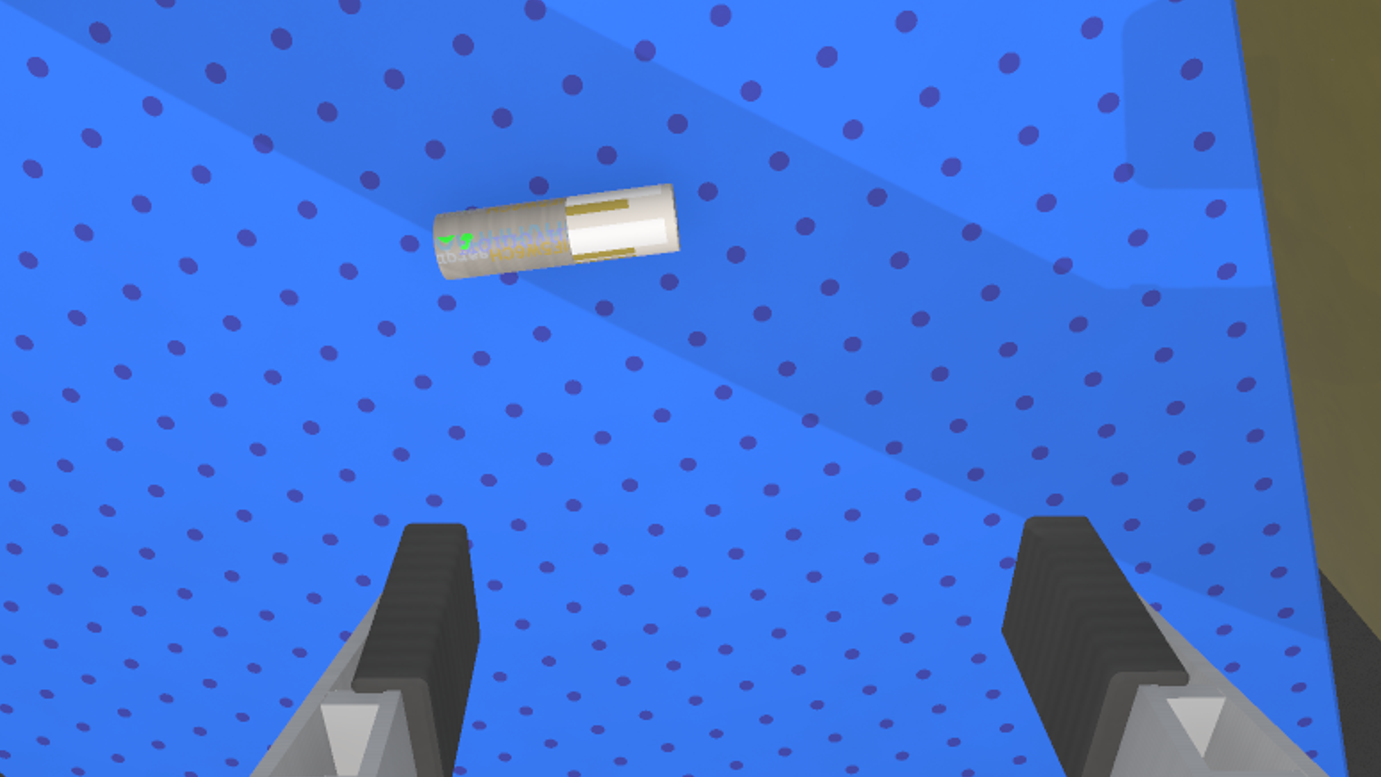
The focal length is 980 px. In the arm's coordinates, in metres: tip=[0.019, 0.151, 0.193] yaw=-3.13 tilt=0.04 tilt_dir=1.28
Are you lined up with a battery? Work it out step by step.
Battery: pixel (556, 232)
Spot straight below the gripper: (690, 122)
Offset right in the picture ≈ -0.035 m
Offset up in the picture ≈ -0.024 m
Picture right, in the arm's axes = (cos(yaw), sin(yaw)) = (cos(-3.13), sin(-3.13)) = (-1.000, -0.012)
Picture up, in the arm's axes = (-sin(yaw), cos(yaw)) = (0.012, -1.000)
Move = offset right × picture right + offset up × picture up = -0.035 × (-1.000, -0.012) + (-0.024) × (0.012, -1.000) = (0.035, 0.024) m
New position = tip + move = (0.019, 0.151) + (0.035, 0.024) = (0.054, 0.175) m
Length of the move = √(0.035² + 0.024²) = 0.042 m
Lined up (within 0.02 m)? 0.042 ≥ 0.02, so no
